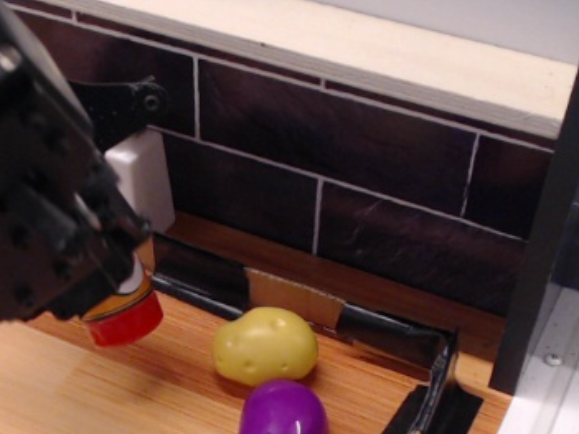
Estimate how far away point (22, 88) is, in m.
0.190
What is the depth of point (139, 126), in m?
0.360
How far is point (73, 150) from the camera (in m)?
0.211
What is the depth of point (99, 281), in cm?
29.8
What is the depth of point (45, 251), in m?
0.238
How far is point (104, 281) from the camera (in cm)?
29.8
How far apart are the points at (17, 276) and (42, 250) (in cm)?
1.0
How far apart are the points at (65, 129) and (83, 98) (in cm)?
15.7
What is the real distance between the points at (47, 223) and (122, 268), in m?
0.070
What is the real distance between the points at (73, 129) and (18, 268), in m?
0.045
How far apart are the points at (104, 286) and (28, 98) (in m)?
0.112
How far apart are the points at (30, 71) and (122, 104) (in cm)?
17.1
